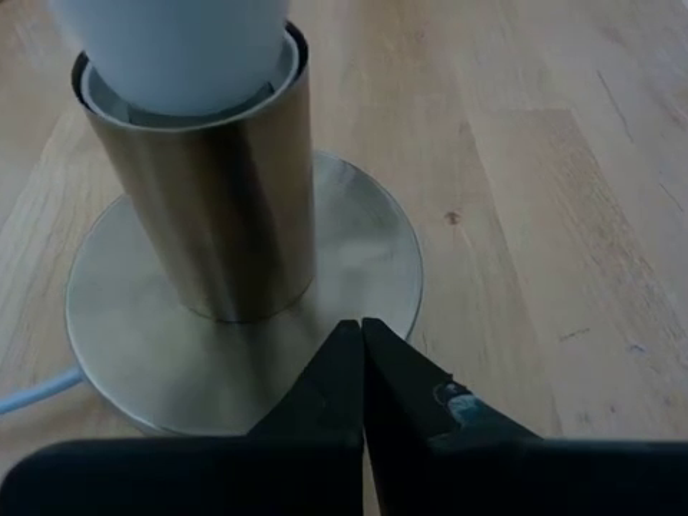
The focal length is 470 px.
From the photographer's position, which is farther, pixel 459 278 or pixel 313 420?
pixel 459 278

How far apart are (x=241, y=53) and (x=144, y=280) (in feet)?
0.288

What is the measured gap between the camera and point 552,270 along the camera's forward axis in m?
0.151

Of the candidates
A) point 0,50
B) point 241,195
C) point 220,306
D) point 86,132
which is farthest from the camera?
point 0,50

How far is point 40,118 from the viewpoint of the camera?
19.4 centimetres

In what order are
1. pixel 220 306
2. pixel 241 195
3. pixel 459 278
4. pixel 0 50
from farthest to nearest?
pixel 0 50
pixel 459 278
pixel 220 306
pixel 241 195

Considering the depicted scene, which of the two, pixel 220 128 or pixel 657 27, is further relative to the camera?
pixel 657 27

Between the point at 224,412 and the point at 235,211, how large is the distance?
55 mm

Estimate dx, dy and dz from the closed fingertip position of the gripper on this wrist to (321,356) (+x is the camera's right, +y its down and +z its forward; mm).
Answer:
(-8, -2, -26)

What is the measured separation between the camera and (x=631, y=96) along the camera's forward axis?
20.5 cm

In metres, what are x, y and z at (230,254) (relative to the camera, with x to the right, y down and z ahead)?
(-0.026, -0.001, 0.104)

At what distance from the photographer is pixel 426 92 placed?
0.206 m

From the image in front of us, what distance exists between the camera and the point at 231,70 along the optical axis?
73 millimetres

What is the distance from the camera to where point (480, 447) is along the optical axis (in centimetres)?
4.6

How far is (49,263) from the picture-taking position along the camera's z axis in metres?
0.150

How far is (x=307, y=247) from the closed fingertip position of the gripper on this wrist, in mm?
30

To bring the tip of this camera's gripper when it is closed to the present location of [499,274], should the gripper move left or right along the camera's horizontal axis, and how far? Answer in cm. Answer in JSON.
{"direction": "right", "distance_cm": 4.5}

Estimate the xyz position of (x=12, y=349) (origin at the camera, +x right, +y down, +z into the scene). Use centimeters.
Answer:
(-9.9, 2.7, 13.1)

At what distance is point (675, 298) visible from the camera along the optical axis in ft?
0.476

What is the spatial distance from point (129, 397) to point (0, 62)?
201 millimetres

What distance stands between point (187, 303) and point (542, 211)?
4.83 inches

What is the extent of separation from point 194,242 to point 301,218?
0.026 meters

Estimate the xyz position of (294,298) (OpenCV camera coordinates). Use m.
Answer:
(-0.014, 0.012, 0.131)

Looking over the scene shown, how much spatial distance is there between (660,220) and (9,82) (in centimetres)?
27.9

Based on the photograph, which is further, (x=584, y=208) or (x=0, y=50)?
(x=0, y=50)

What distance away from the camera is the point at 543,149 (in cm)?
18.4

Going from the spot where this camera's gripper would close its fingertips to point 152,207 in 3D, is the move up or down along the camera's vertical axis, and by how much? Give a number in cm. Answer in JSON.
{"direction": "up", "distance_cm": 3.0}
